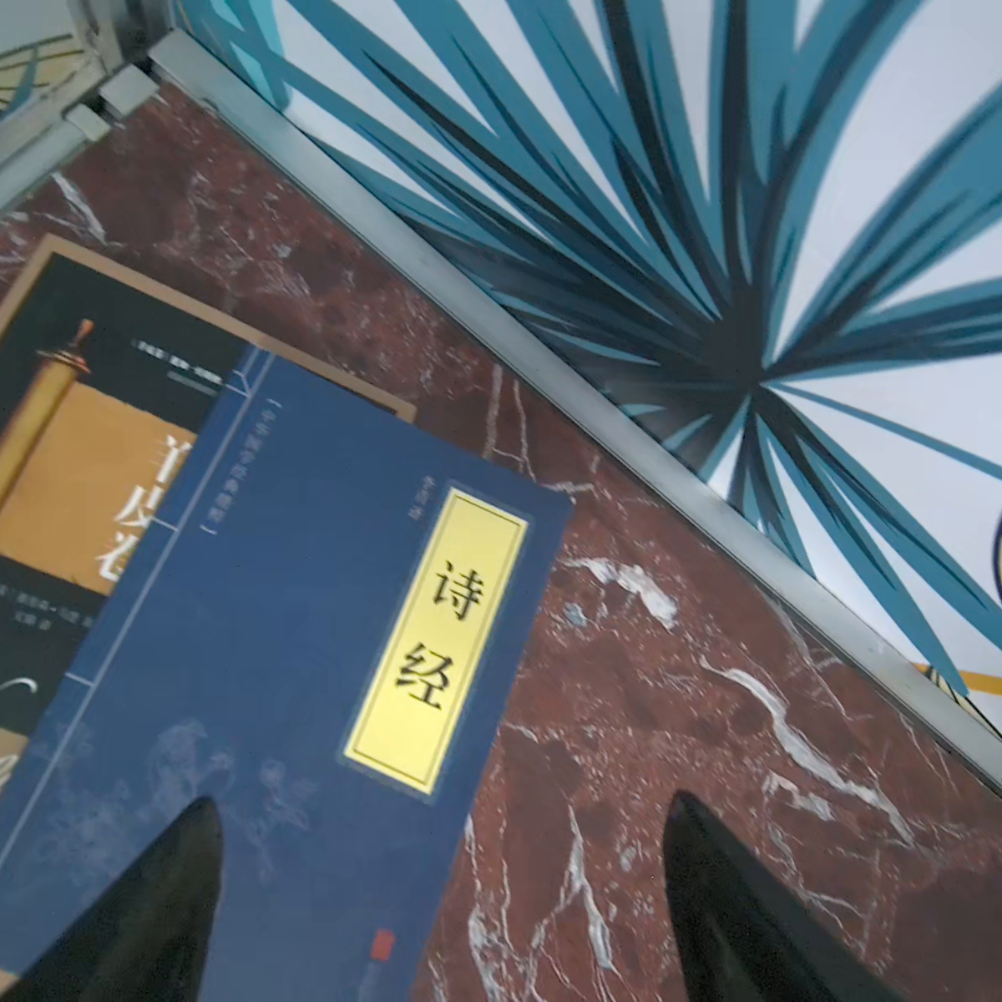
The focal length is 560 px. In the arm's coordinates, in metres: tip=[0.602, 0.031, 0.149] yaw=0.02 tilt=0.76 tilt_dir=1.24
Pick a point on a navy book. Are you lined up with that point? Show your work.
Navy book: at (290, 676)
Where the gripper would land, going straight down: (353, 734)
Error right in the picture ≈ -0.021 m
Error up in the picture ≈ 0.017 m
Picture right, in the arm's axes = (cos(yaw), sin(yaw)) = (cos(0.02), sin(0.02)) = (1.000, 0.020)
Picture up, in the arm's axes = (-sin(yaw), cos(yaw)) = (-0.020, 1.000)
Move = error right × picture right + error up × picture up = -0.021 × (1.000, 0.020) + 0.017 × (-0.020, 1.000) = (-0.021, 0.017) m
Goal = tip + move = (0.602, 0.031) + (-0.021, 0.017) = (0.581, 0.048) m
Length of the move = √((-0.021)² + 0.017²) = 0.027 m
Lined up (within 0.02 m)? 0.027 ≥ 0.02, so no
